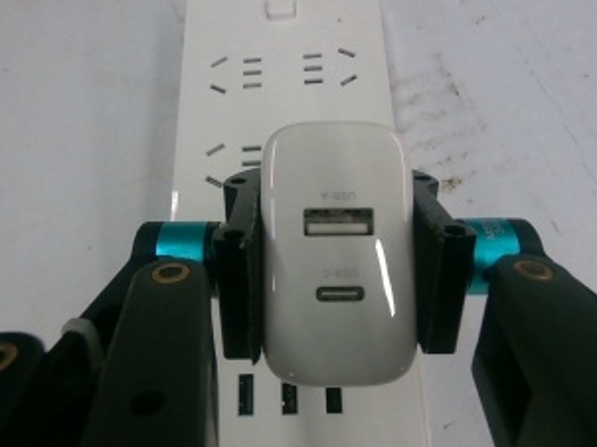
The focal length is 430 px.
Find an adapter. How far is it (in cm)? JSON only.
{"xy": [337, 173], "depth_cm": 10.1}
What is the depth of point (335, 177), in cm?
10.1
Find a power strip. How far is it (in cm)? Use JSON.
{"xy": [285, 60], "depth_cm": 17.9}
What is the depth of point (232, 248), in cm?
8.3
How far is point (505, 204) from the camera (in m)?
0.184
